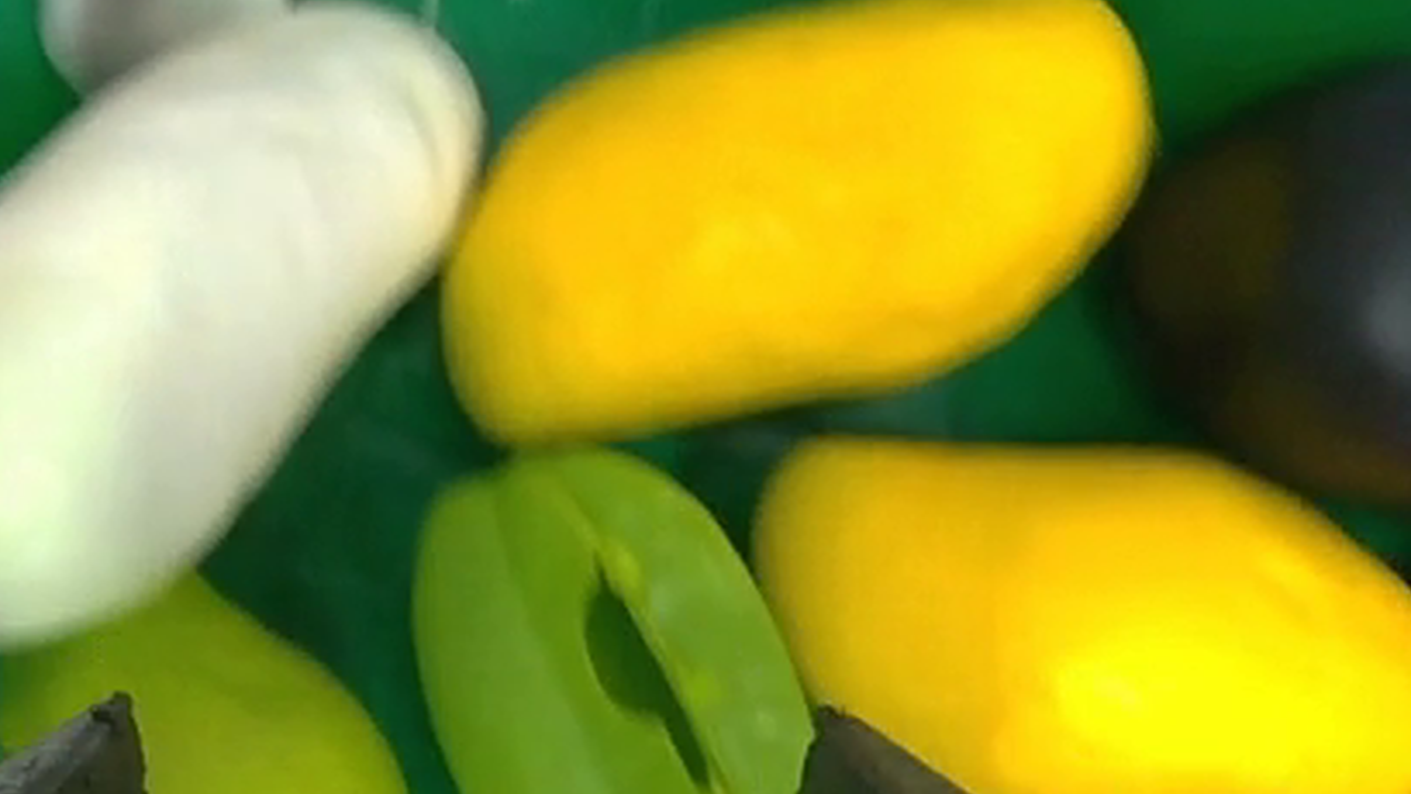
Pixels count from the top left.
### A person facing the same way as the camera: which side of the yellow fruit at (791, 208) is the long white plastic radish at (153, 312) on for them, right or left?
Left.

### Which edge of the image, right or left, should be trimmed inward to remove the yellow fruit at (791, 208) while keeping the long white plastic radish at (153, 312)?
Right.

